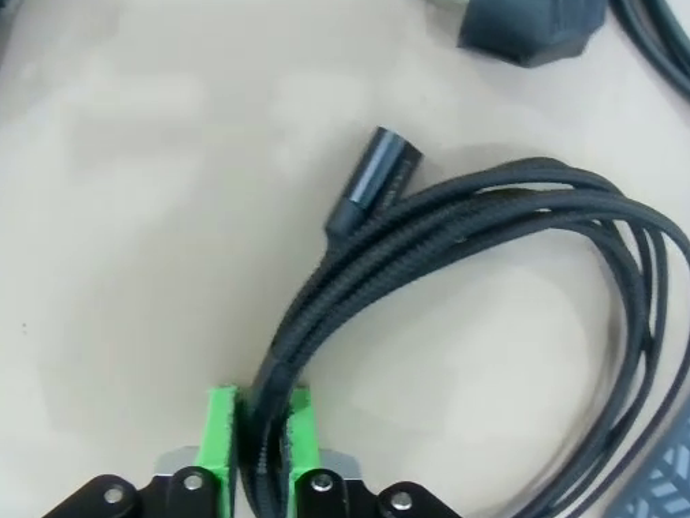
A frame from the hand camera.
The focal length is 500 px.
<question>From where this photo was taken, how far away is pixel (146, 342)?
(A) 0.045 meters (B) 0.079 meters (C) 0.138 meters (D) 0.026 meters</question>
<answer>C</answer>
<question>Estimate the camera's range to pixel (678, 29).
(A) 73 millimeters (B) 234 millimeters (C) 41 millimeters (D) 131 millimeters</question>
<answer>D</answer>
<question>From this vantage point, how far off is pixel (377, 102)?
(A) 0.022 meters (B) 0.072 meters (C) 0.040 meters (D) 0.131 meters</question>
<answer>D</answer>
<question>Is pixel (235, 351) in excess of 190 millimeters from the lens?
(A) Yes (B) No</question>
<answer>B</answer>
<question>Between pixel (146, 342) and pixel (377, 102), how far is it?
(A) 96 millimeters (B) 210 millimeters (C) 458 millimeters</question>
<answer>A</answer>
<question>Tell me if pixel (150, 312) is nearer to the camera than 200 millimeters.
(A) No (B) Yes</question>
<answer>B</answer>
